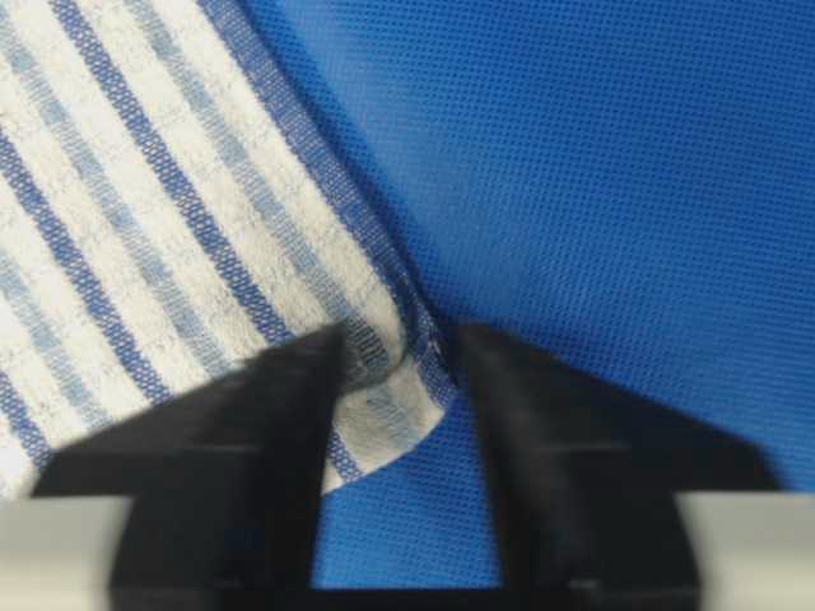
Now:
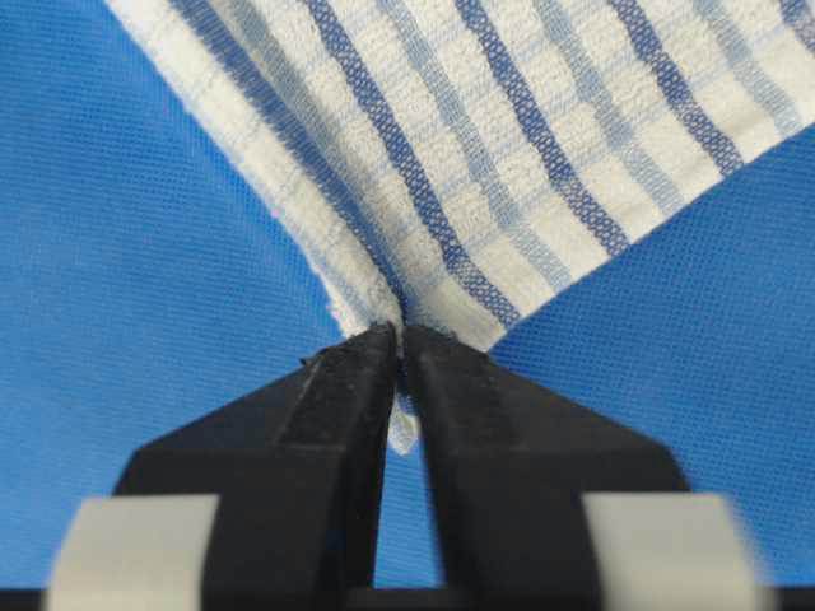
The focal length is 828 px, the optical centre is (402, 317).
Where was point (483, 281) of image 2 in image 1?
out of view
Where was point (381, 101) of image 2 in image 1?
out of view
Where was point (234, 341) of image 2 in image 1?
out of view
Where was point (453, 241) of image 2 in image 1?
out of view
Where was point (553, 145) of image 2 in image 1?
out of view
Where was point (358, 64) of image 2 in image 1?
out of view
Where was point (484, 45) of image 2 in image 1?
out of view
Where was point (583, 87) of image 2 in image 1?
out of view
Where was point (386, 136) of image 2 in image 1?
out of view
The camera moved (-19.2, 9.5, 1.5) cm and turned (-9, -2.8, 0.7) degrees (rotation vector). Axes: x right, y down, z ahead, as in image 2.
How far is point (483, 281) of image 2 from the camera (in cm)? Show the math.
In image 1: out of view, so can't triangulate
Depth: about 18.3 cm
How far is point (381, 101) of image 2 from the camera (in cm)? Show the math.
In image 1: out of view, so can't triangulate
Depth: about 17.8 cm
